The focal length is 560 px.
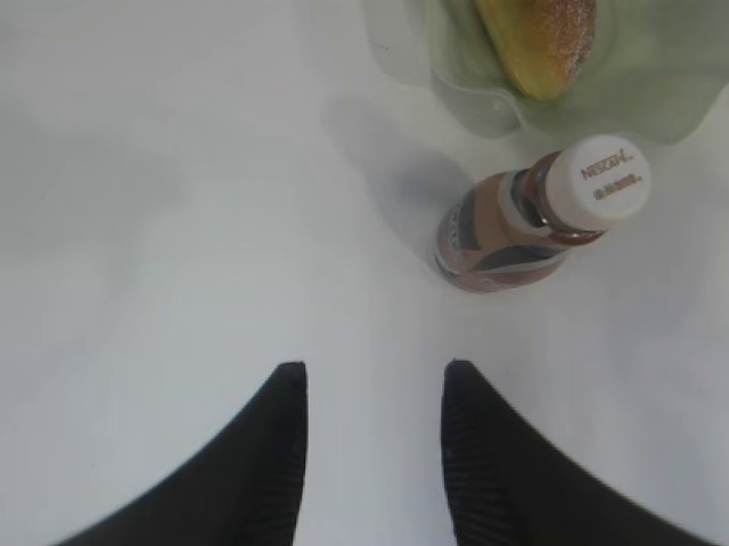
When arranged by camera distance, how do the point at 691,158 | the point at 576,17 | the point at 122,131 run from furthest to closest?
the point at 691,158, the point at 122,131, the point at 576,17

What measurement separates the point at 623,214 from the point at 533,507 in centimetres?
15.1

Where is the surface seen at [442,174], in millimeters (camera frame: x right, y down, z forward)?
(51, -52, 365)

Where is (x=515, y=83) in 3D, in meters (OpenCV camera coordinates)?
(0.093, -0.105, 0.347)

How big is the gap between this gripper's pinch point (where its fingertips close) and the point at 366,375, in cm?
22.4

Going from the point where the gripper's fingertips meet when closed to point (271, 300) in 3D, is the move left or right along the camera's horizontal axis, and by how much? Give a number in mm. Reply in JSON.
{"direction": "left", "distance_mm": 59}

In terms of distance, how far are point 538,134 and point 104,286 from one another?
0.29m

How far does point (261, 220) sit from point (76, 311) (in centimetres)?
11.9

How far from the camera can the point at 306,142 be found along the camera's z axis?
0.36m

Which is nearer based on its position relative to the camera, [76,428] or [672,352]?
[76,428]

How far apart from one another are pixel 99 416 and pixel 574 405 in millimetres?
283

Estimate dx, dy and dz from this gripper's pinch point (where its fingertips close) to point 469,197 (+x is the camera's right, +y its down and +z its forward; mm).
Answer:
(52, -61, 168)

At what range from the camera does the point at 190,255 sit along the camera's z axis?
0.34 metres

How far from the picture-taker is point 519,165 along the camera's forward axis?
1.220 feet

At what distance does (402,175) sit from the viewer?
362mm

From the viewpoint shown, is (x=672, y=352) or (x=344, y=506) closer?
(x=344, y=506)

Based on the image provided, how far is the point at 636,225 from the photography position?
374 millimetres

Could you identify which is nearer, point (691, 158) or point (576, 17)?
point (576, 17)

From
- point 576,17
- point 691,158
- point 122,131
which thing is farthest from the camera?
point 691,158

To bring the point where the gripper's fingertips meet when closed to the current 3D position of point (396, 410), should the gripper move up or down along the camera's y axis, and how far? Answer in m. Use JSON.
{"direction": "down", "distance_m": 0.063}

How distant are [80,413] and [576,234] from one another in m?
0.28

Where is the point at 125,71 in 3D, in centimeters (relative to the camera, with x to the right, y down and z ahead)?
(-15.0, -11.5, 35.4)

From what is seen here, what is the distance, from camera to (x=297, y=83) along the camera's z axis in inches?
14.35

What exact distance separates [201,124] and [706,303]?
0.35m

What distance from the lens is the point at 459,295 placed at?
1.162ft

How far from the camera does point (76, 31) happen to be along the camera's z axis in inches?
13.97

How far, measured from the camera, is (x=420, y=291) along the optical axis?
0.35 meters
